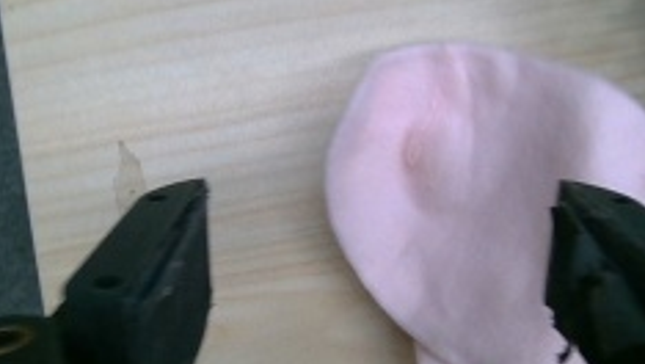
Operator: Say whether point (431, 97) sits closer to the lens than point (1, 266) does.
Robot: Yep
Operator: What's the camera depth reading for point (406, 37) (m)? Leave out the unit.
Robot: 0.189
Operator: Roughly how far is point (1, 266) from point (260, 268) in the actual scene (m)? Leave out the unit.
Robot: 0.755
Operator: Depth reading at point (227, 128) (m)? Leave out the unit.
Robot: 0.183
Operator: what depth is point (260, 268) at
I need it in m. Leave out the unit.
Robot: 0.177
Operator: Depth to point (381, 332), please. I need it in m. Leave out the unit.
Robot: 0.175
